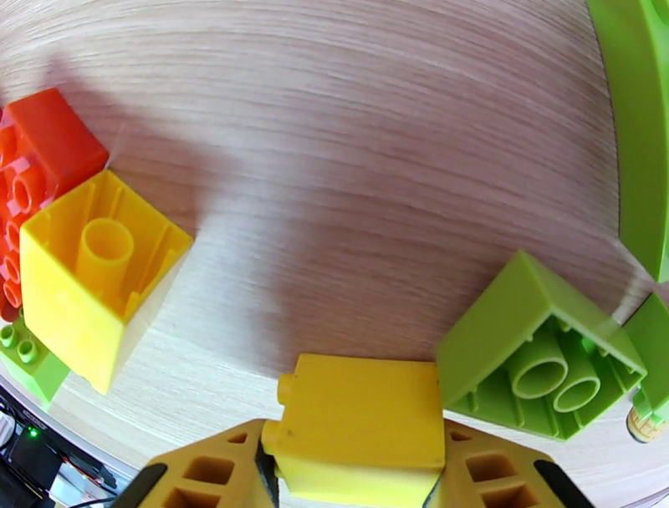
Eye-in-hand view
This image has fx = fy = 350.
Depth reading at the point at <293, 178>? Roughly is fine.
Answer:
7 cm
What's nearer the camera in this picture, the point at <84, 428> or the point at <459, 429>?
Answer:
The point at <459, 429>
What's the spatial distance between the point at <84, 428> and the point at <265, 267>? Roughly is fine.
Answer:
23 cm
Please tell me the depth of the point at <365, 491> as seen from the camera. Roughly is fine.
Answer:
7 cm
Work out how far the point at <421, 475> is from the camera's viewpoint. Roughly is fine.
Answer:
7 cm
Camera-to-point at <265, 267> range? Roughly is fine.
Answer:
8 cm
Now find how far the point at <459, 429> is from the point at <303, 430>. Roughly is fine.
Answer:
4 cm
